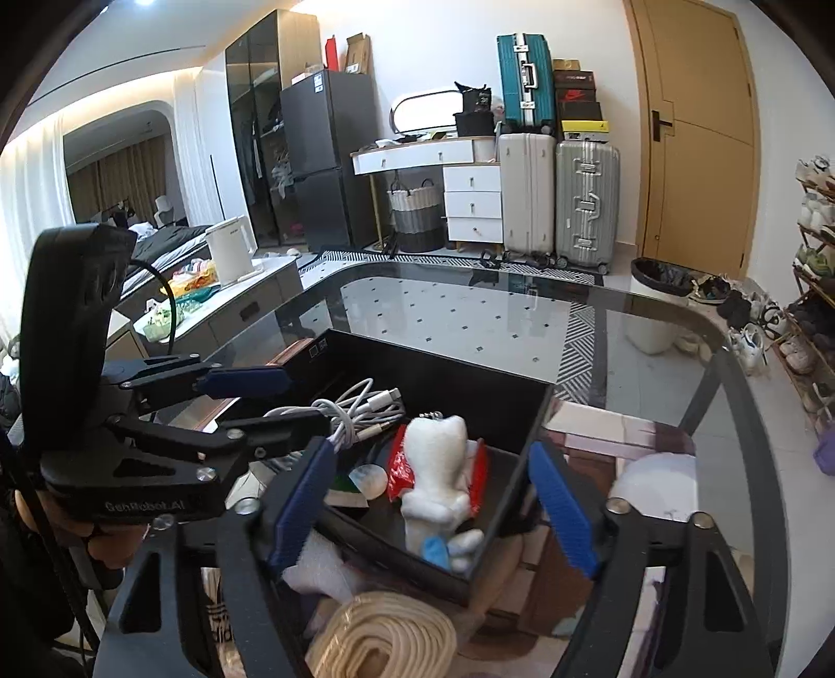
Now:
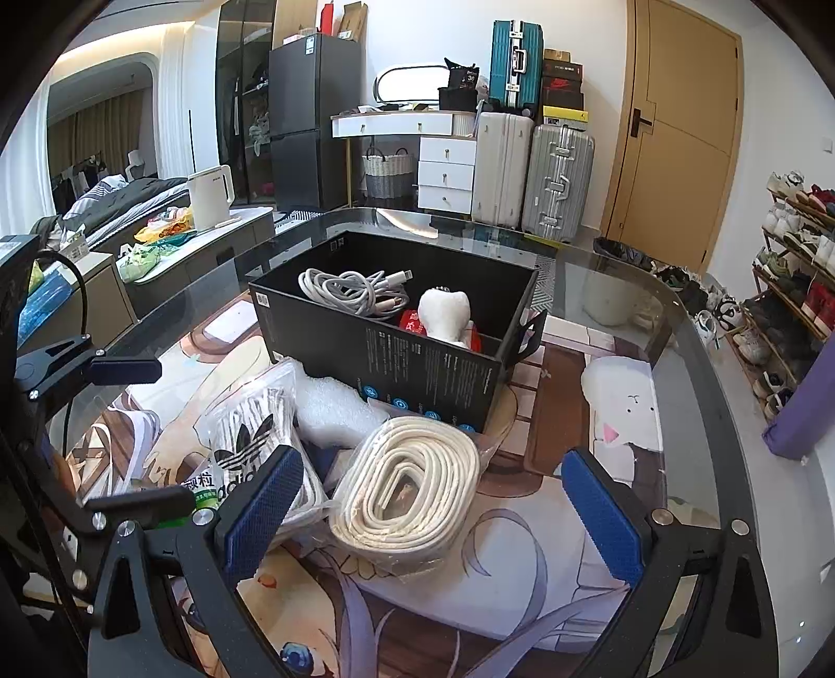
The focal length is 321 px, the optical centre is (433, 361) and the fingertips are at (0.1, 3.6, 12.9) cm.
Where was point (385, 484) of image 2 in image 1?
[351, 659]
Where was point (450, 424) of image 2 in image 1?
[426, 600]
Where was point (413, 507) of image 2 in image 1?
out of view
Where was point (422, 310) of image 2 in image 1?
[407, 450]
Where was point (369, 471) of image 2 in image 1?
[333, 651]
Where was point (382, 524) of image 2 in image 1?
out of view
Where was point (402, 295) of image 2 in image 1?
[389, 417]
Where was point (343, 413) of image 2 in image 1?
[317, 572]
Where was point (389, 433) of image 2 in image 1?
[357, 612]
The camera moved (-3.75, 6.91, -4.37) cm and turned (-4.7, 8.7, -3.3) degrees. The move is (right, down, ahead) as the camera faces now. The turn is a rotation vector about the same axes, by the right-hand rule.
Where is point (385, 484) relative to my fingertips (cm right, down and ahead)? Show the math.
Match in image 1: (351, 659)
Lens distortion: too large to triangulate
Depth ≈ 14.4 cm
Right of the camera ≈ -2.3 cm
Down from the camera ≈ 5.9 cm
From the fingertips = (right, down, depth) - fingertips = (-2.3, 5.9, 14.4) - (0.1, 3.6, 12.9) = (-2.4, 2.3, 1.5) cm
Would the fingertips close on that exact spot? no
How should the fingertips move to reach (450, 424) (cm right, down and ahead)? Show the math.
Match in image 1: (426, 600)
Lens distortion: too large to triangulate
Depth ≈ 18.0 cm
Right of the camera = (x - centre x) × depth / focal length = (450 - 433) × 18.0 / 321 = 1.0 cm
Down from the camera = (y - centre y) × depth / focal length = (424 - 361) × 18.0 / 321 = 3.5 cm
From the fingertips = (right, down, depth) - fingertips = (1.0, 3.5, 18.0) - (0.1, 3.6, 12.9) = (0.9, -0.1, 5.1) cm
Would the fingertips close on that exact spot? no
